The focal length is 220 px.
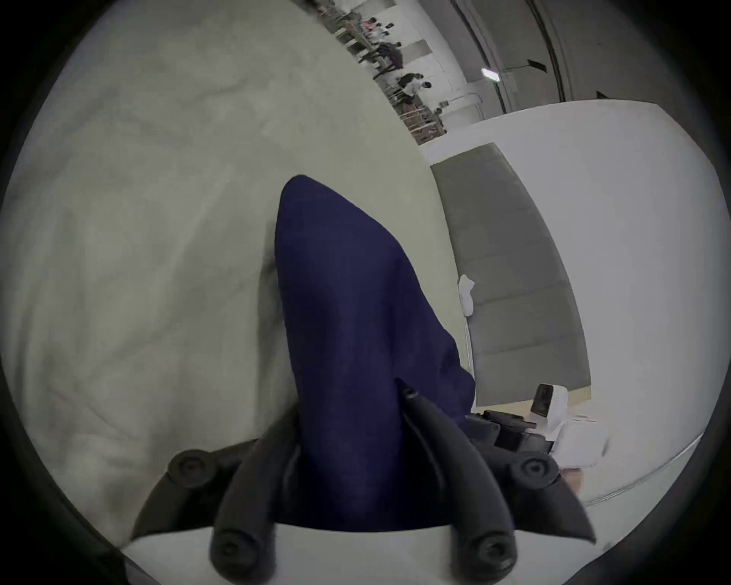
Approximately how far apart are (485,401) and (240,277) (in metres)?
0.694

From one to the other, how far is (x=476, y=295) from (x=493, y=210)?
35.1 centimetres

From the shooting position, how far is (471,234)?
0.732m

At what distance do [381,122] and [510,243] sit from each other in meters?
0.565

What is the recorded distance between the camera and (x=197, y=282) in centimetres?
7.6

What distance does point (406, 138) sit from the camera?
63.4cm

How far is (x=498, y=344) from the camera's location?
22.33 inches

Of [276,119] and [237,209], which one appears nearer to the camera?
[237,209]

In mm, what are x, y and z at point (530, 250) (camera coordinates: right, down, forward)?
(552, -145, 580)

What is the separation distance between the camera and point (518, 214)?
2.085 ft

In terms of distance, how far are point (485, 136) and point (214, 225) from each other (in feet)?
5.002

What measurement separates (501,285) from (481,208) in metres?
0.334

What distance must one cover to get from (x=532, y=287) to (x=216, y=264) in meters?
0.750

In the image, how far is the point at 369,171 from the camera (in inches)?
10.39

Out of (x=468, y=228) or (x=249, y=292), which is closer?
(x=249, y=292)

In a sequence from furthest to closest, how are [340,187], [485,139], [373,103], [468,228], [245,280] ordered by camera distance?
[485,139]
[468,228]
[373,103]
[340,187]
[245,280]

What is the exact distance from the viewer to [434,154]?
1166 millimetres

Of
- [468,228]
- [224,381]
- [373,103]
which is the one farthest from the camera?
[468,228]

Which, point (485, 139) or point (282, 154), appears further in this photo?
point (485, 139)

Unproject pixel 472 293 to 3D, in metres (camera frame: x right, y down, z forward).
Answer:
(0.356, 0.001, 0.670)

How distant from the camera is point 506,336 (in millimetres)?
560

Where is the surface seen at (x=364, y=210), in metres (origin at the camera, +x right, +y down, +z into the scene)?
(-0.001, -0.090, 0.225)

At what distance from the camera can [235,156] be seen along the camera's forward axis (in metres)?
0.100
